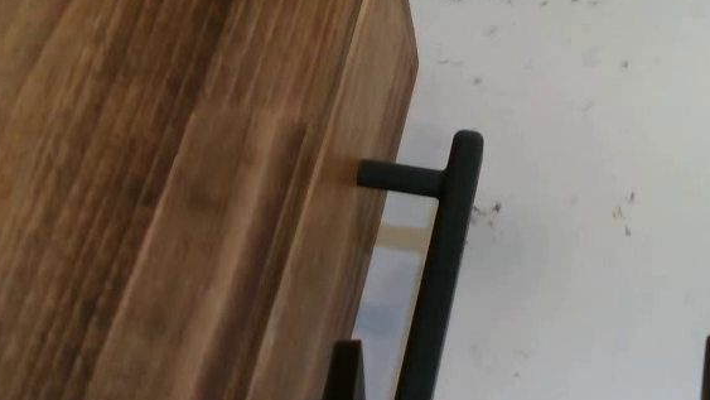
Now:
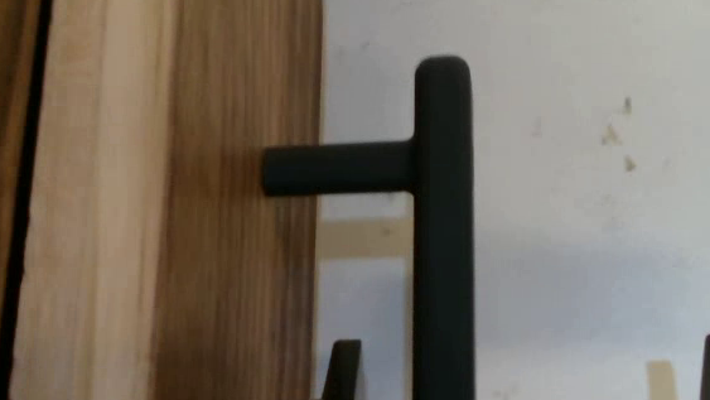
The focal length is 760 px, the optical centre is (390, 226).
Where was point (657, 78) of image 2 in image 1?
[654, 185]
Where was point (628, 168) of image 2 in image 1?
[627, 233]
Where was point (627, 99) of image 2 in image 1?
[632, 193]
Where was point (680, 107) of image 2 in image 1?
[665, 204]
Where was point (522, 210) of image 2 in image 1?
[556, 246]
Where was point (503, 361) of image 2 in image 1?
[527, 334]
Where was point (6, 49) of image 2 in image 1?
[334, 82]
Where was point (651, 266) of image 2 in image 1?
[630, 294]
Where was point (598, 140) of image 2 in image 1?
[611, 214]
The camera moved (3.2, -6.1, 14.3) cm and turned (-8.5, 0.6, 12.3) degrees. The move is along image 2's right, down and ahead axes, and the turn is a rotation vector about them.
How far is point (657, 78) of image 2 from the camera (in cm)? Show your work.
In image 1: (654, 185)
Lens distortion: small
With the camera's turn undone = (654, 185) rotated by (8.5, -0.6, -12.3) degrees = (624, 15)
Disparity in y = 15 − 78 = -63 px
Pixels from centre = 15 − 226 = -211 px
Depth = (focal length × move down − pixels from centre × move ahead) / disparity = (760 × (-6.1) − (-211) × 14.3) / (-63) = (-4636 − (-3017.3)) / (-63) = -1618.7 / (-63) = 25.7 cm
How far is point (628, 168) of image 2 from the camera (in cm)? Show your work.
In image 1: (627, 233)
Lens distortion: small
With the camera's turn undone = (627, 233) rotated by (8.5, -0.6, -12.3) degrees = (606, 70)
Disparity in y = 70 − 168 = -98 px
Pixels from centre = 70 − 226 = -156 px
Depth = (focal length × move down − pixels from centre × move ahead) / disparity = (760 × (-6.1) − (-156) × 14.3) / (-98) = (-4636 − (-2230.8)) / (-98) = -2405.2 / (-98) = 24.5 cm
